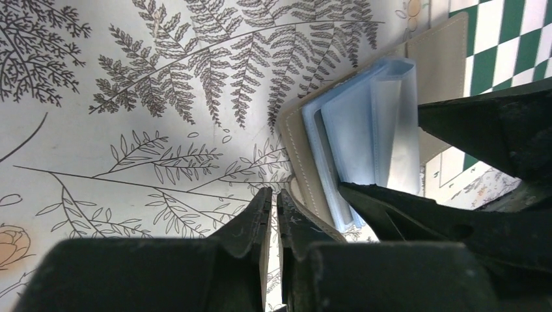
* **far object the spot at (437, 106) vs the spot at (93, 222):** The spot at (437, 106)
* **the spot at (66, 75) depth:** 10.1 cm
* **the spot at (470, 141)-the spot at (32, 234) closer to camera:** The spot at (32, 234)
* **depth of the spot at (234, 125):** 14.0 cm
* **the spot at (499, 92) depth (from camera):** 15.8 cm
* **range the spot at (499, 92) to the spot at (437, 106):** 3.2 cm
